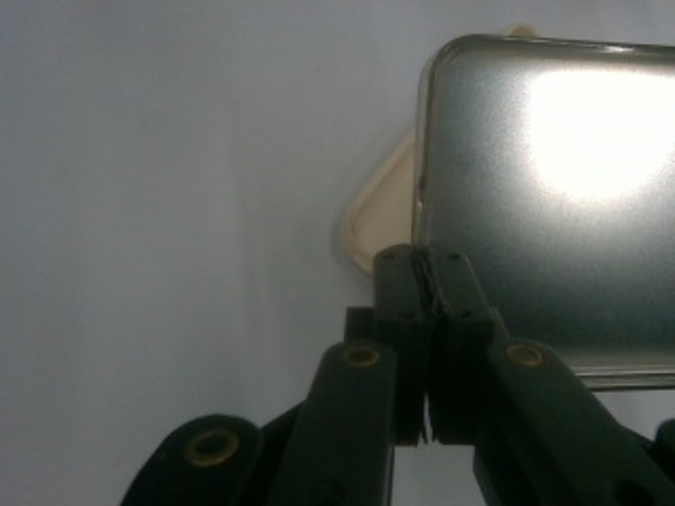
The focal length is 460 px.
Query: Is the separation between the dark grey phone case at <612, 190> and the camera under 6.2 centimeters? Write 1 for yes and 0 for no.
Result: 0
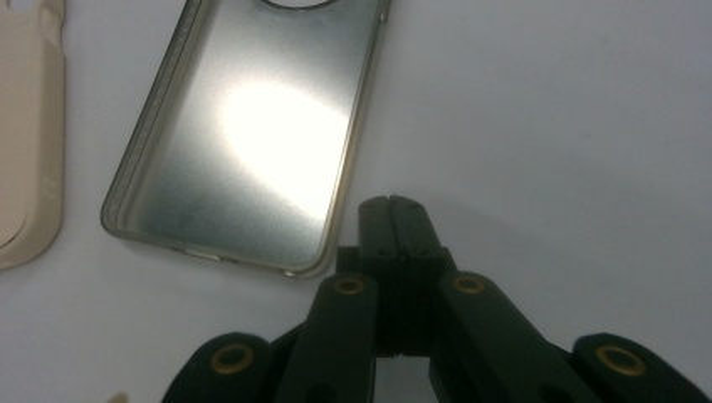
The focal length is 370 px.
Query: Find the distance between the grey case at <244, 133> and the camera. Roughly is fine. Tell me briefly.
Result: Estimated at 14 centimeters.
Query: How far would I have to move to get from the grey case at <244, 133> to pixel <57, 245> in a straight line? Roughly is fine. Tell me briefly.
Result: Just about 8 centimeters.
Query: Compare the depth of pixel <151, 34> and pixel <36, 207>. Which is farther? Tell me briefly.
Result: I think pixel <151, 34>.
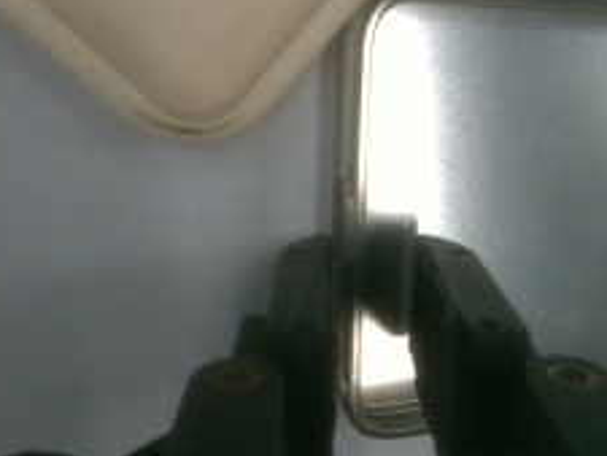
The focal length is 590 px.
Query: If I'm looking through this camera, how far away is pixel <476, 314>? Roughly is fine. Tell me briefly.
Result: About 7 centimeters from the camera.
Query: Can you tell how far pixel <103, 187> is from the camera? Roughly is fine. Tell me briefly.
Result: 10 centimeters.
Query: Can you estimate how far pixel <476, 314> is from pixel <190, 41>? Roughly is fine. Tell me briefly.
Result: Around 6 centimeters.
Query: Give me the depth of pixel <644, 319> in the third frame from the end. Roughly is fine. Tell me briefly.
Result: Roughly 10 centimeters.
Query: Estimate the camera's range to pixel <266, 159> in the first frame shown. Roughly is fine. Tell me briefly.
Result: 18 centimeters from the camera.
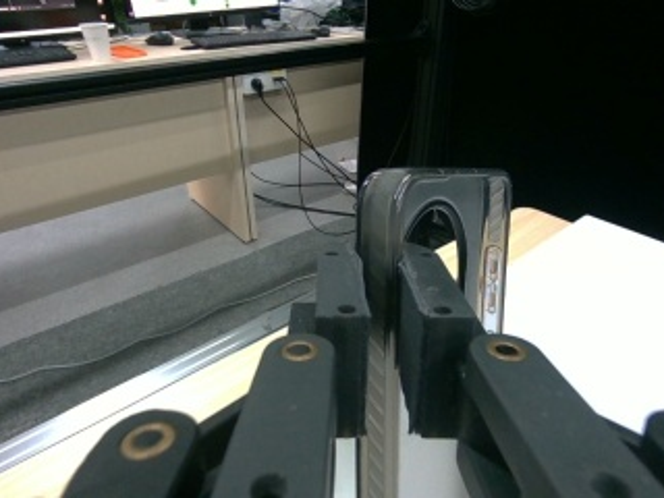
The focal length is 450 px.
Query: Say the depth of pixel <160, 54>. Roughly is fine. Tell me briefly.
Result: That's 138 centimeters.
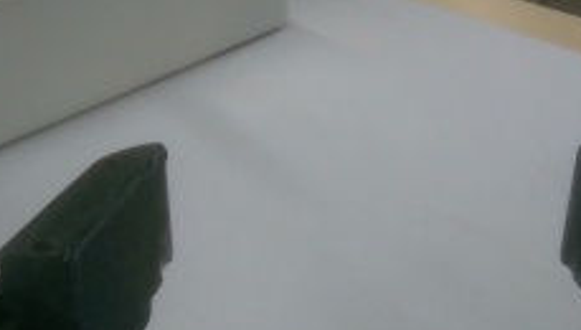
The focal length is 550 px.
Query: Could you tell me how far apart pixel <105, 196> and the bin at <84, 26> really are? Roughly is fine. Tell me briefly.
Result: 31 centimeters or so.
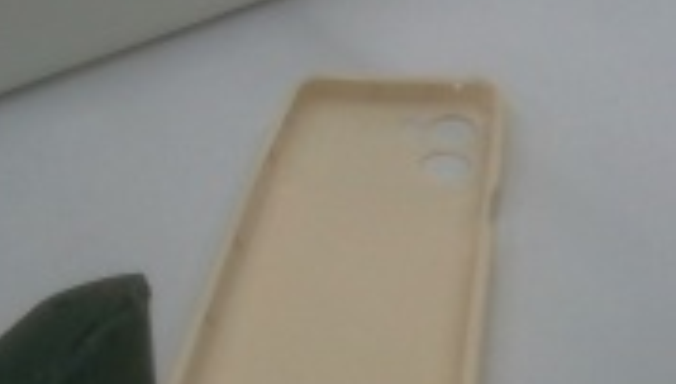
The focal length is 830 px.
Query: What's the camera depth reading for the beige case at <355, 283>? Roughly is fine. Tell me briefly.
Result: Roughly 25 centimeters.
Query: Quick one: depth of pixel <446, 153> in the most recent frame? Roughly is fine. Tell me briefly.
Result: Its depth is about 29 centimeters.
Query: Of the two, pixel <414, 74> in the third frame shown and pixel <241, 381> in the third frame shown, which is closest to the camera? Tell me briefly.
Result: Pretty sure it's pixel <241, 381> in the third frame shown.
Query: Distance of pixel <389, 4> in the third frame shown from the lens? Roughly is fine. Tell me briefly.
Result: 10 centimeters.
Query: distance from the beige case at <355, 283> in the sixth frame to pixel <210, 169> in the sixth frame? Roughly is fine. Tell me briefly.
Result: I get 8 centimeters.
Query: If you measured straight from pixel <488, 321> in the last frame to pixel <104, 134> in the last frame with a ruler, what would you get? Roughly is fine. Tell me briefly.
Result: Approximately 17 centimeters.
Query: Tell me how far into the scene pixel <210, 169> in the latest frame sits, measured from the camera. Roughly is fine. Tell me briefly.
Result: Roughly 30 centimeters.
